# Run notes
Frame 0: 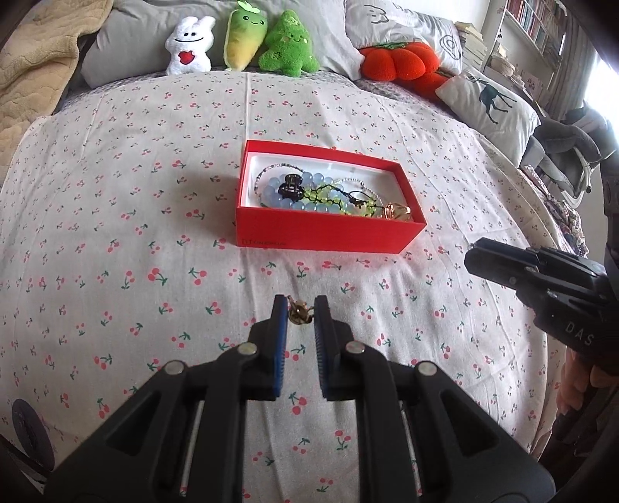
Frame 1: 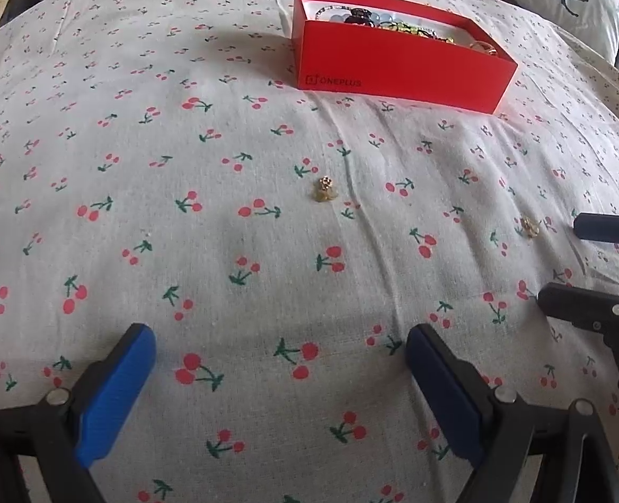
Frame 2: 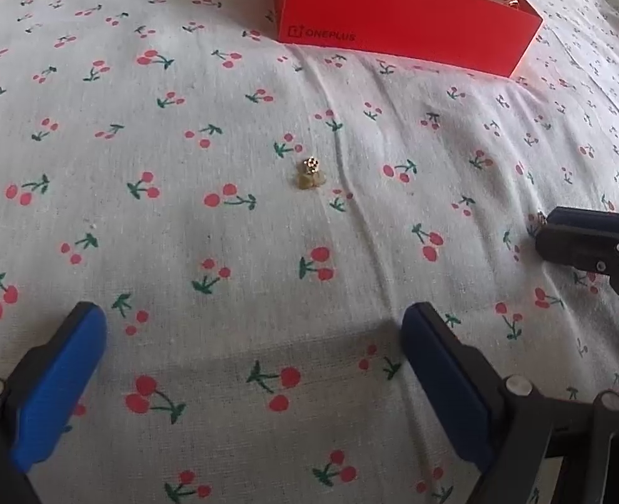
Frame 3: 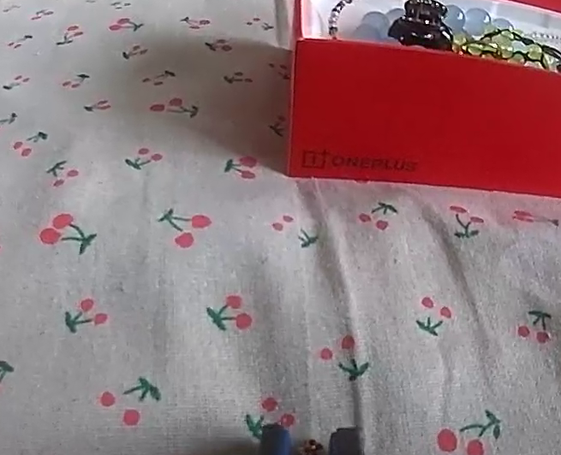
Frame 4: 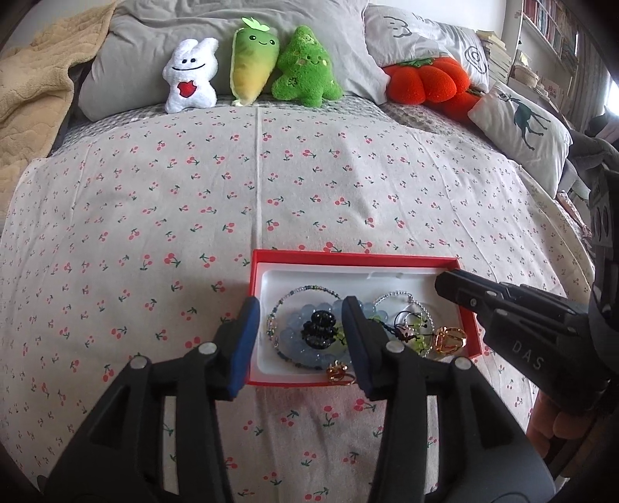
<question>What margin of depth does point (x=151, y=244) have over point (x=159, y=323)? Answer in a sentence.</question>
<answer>Seen from the camera, point (x=151, y=244) lies further off than point (x=159, y=323) by about 0.042 m.</answer>
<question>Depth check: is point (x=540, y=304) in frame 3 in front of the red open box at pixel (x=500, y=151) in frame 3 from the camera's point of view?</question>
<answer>Yes.</answer>
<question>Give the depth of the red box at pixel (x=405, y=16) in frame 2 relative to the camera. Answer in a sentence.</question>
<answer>The red box at pixel (x=405, y=16) in frame 2 has a depth from the camera of 0.189 m.</answer>
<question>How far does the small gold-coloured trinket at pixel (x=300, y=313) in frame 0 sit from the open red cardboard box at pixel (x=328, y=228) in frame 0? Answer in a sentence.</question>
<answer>The open red cardboard box at pixel (x=328, y=228) in frame 0 and the small gold-coloured trinket at pixel (x=300, y=313) in frame 0 sit about 0.096 m from each other.</answer>
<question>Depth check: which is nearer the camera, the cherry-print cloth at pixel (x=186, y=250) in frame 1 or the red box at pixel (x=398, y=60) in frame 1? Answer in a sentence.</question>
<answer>Of the cherry-print cloth at pixel (x=186, y=250) in frame 1 and the red box at pixel (x=398, y=60) in frame 1, the shallower in depth is the cherry-print cloth.</answer>
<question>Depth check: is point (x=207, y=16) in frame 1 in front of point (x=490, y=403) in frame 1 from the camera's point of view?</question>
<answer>No.</answer>
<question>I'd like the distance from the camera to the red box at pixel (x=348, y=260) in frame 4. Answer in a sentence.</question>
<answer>The picture puts the red box at pixel (x=348, y=260) in frame 4 at a depth of 0.176 m.</answer>
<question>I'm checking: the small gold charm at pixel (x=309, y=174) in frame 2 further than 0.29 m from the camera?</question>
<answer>No.</answer>
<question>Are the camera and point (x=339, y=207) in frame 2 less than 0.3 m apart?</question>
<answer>Yes.</answer>
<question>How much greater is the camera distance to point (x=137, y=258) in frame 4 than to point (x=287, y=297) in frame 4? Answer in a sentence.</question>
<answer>Measured from the camera, point (x=137, y=258) in frame 4 sits behind point (x=287, y=297) in frame 4 by 0.037 m.</answer>
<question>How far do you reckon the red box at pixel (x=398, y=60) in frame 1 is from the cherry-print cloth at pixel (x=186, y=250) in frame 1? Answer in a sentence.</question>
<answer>The estimated distance from the cherry-print cloth at pixel (x=186, y=250) in frame 1 to the red box at pixel (x=398, y=60) in frame 1 is 0.189 m.</answer>
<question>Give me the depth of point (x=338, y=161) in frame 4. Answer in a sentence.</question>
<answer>The estimated depth of point (x=338, y=161) in frame 4 from the camera is 0.303 m.</answer>
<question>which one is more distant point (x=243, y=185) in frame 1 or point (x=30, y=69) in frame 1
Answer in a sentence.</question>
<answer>Measured from the camera, the farther of point (x=243, y=185) in frame 1 and point (x=30, y=69) in frame 1 is point (x=30, y=69) in frame 1.</answer>
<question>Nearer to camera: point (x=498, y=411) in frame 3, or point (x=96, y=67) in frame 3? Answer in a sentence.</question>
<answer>Between point (x=498, y=411) in frame 3 and point (x=96, y=67) in frame 3, the lens is nearest to point (x=498, y=411) in frame 3.</answer>
